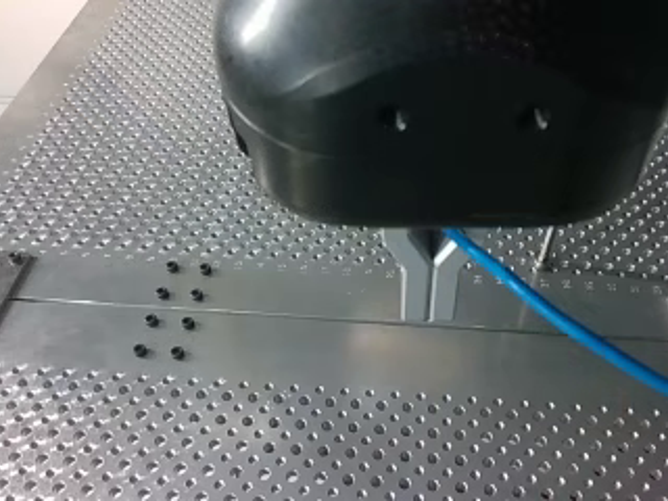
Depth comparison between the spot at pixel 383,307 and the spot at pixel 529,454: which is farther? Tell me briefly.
The spot at pixel 383,307 is the more distant one.
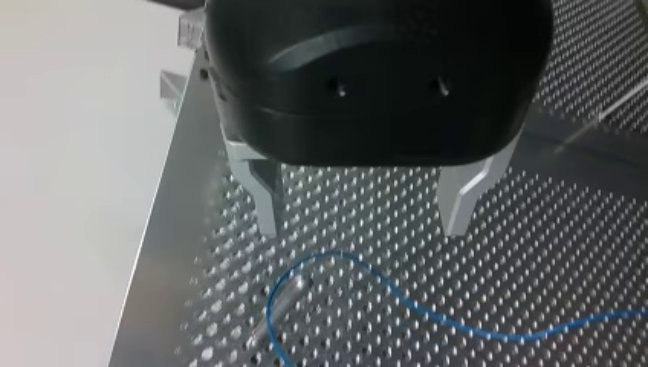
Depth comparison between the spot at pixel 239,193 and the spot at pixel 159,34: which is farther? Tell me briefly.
The spot at pixel 159,34 is the more distant one.
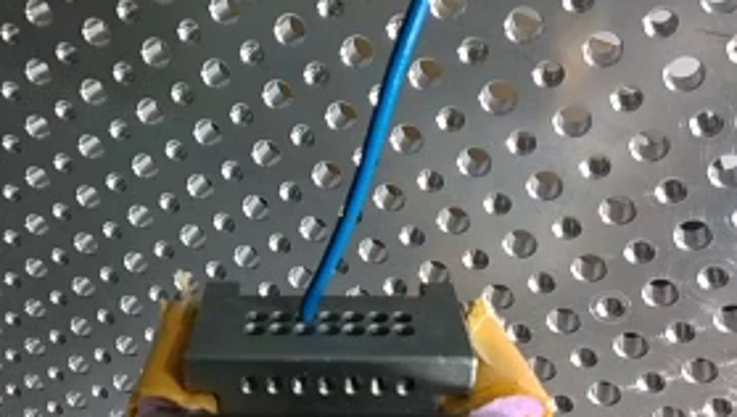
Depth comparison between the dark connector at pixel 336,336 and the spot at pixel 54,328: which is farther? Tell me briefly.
The spot at pixel 54,328 is the more distant one.
